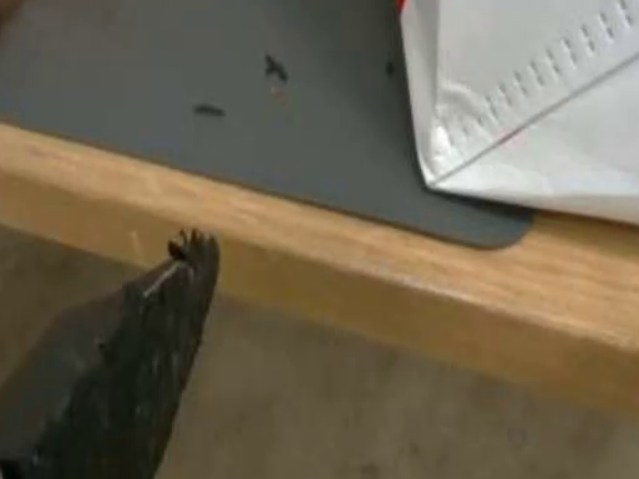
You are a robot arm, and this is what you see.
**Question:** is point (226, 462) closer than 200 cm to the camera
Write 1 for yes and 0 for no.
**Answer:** 1

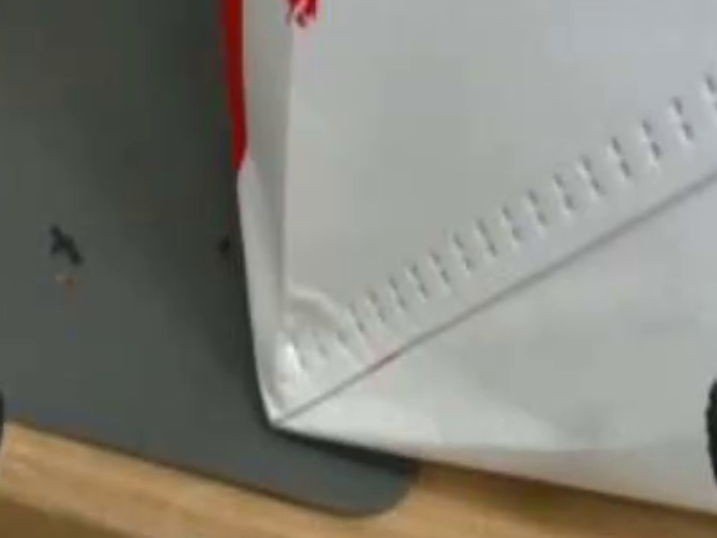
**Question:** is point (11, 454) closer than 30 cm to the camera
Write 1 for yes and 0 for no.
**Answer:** 1

